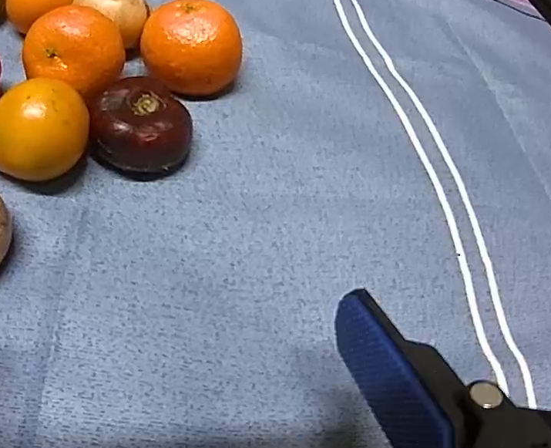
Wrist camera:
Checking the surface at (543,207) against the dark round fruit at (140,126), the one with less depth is the dark round fruit at (140,126).
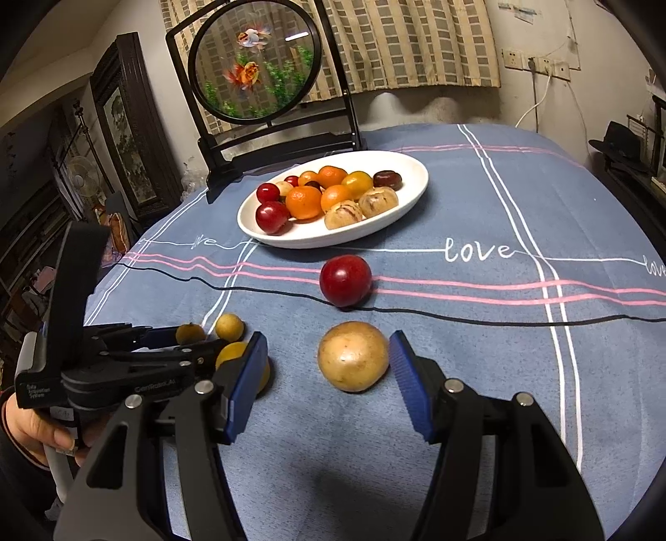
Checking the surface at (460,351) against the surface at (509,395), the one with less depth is the surface at (509,395).
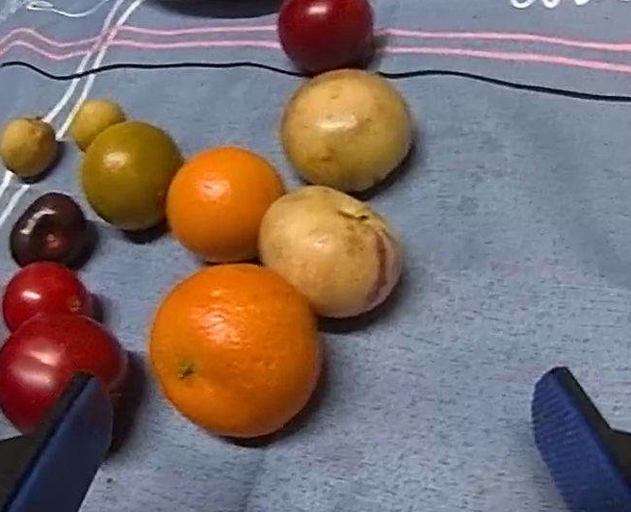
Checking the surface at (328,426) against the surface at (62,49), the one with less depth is the surface at (328,426).
